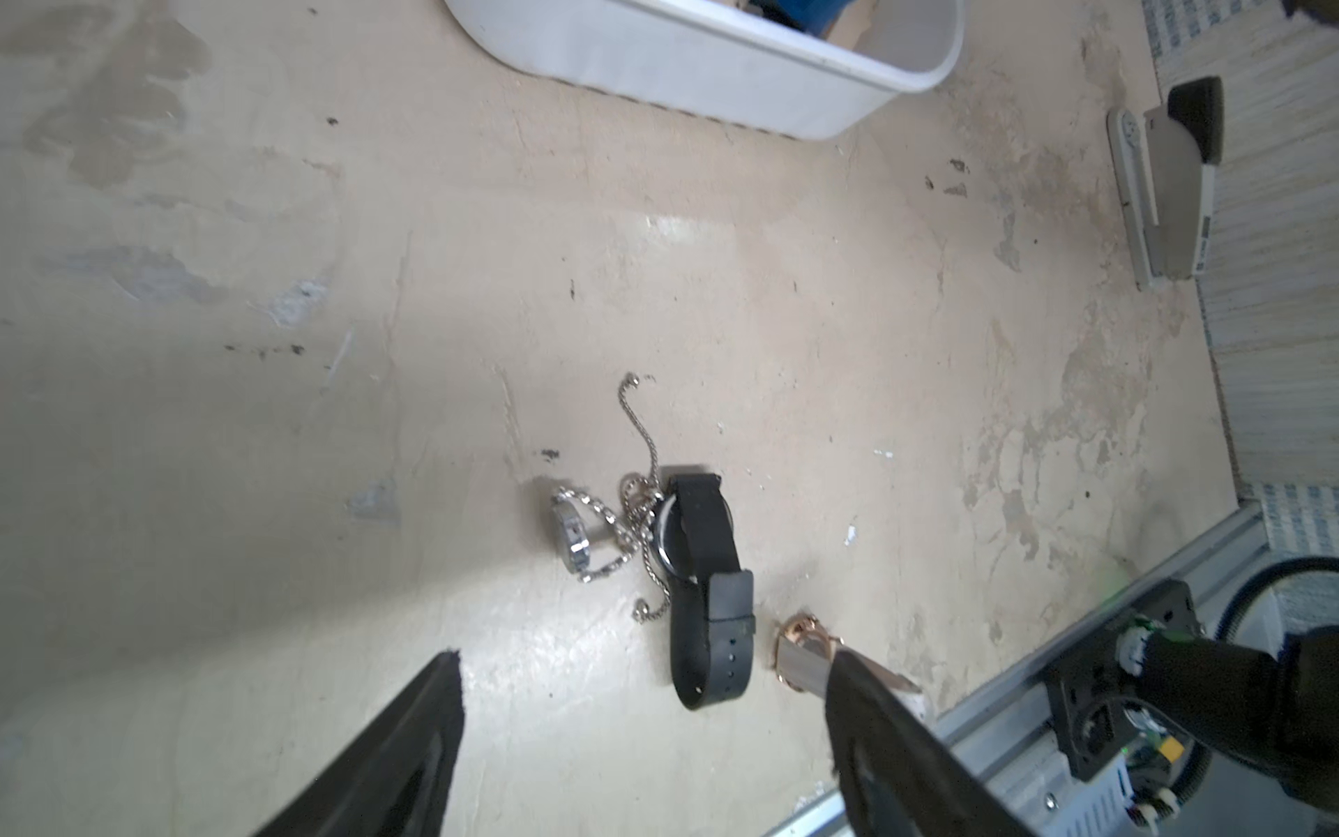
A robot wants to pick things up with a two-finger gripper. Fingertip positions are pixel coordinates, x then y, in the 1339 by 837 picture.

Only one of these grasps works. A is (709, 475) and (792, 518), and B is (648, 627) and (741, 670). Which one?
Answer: B

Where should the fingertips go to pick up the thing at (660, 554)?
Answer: [[541, 587], [737, 518]]

